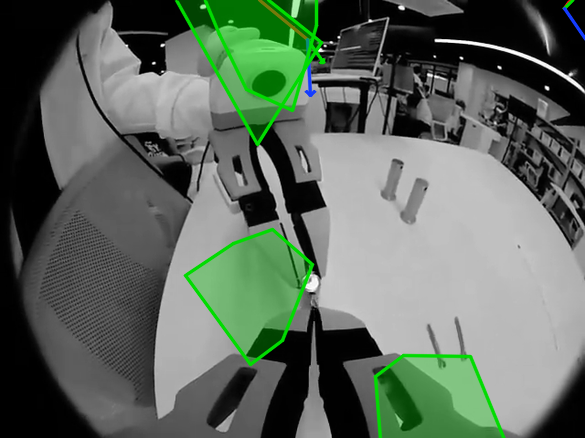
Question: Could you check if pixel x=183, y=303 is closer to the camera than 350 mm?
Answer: yes

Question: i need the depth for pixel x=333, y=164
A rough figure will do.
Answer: ~368 mm

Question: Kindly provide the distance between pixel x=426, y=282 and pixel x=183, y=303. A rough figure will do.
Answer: ~269 mm

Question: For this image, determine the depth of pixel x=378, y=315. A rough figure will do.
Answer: ~162 mm

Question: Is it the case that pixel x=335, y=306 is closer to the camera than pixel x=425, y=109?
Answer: yes

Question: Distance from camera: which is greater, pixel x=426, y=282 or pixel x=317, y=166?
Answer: pixel x=426, y=282

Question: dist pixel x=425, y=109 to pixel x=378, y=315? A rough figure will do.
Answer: ~2478 mm

